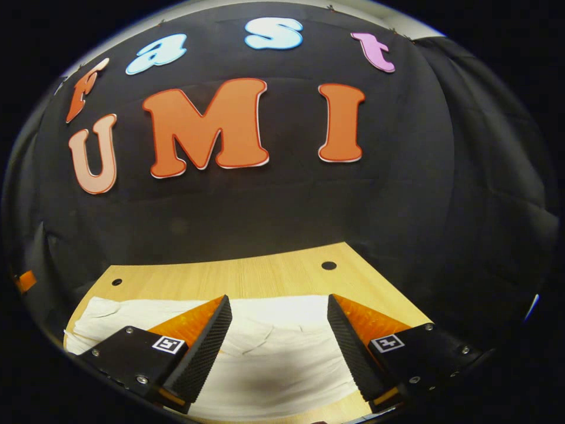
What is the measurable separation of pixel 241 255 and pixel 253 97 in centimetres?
61.0

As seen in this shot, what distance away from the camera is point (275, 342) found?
0.32 m

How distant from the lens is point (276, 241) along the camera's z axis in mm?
692

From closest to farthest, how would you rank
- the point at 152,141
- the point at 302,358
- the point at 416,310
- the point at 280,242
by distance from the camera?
1. the point at 302,358
2. the point at 416,310
3. the point at 152,141
4. the point at 280,242

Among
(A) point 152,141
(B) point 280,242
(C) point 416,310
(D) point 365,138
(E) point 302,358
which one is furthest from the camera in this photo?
(B) point 280,242

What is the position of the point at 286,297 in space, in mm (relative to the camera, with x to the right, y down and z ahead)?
(12, 270, 479)

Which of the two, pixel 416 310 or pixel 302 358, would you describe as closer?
pixel 302 358

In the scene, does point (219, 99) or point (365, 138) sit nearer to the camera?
point (219, 99)

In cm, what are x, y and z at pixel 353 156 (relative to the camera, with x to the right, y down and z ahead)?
(23.7, -21.1, 57.3)

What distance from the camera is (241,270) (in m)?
0.62

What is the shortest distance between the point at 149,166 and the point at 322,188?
0.56 metres

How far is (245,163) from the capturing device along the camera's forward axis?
1.701 feet

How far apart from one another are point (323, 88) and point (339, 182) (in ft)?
1.19

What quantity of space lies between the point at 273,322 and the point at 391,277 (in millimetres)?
658

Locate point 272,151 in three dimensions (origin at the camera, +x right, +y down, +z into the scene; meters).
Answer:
(-0.027, -0.199, 0.517)

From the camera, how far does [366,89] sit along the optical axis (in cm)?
45.8

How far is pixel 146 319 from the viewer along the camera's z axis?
343mm

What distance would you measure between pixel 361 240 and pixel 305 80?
0.78m

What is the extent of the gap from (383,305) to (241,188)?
575 millimetres

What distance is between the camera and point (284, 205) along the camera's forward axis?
621 millimetres

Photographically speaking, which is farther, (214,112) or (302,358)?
(214,112)

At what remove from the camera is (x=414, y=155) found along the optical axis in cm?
62.1

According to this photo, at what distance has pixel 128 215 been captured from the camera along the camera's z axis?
0.49 meters
